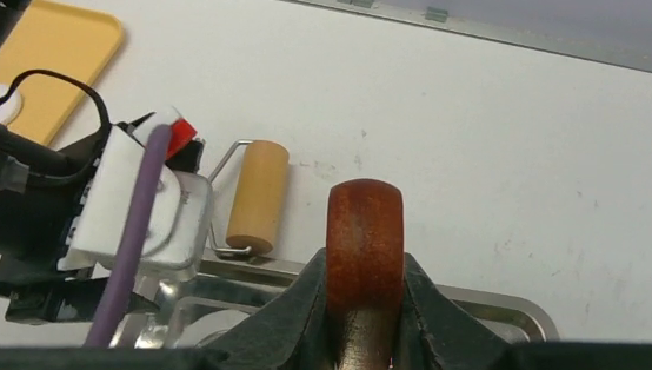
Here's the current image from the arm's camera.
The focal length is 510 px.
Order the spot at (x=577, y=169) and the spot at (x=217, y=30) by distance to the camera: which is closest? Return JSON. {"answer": "spot at (x=577, y=169)"}
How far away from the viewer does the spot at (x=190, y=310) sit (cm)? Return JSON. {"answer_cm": 43.0}
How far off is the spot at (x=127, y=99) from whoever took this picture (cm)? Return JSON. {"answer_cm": 55.4}
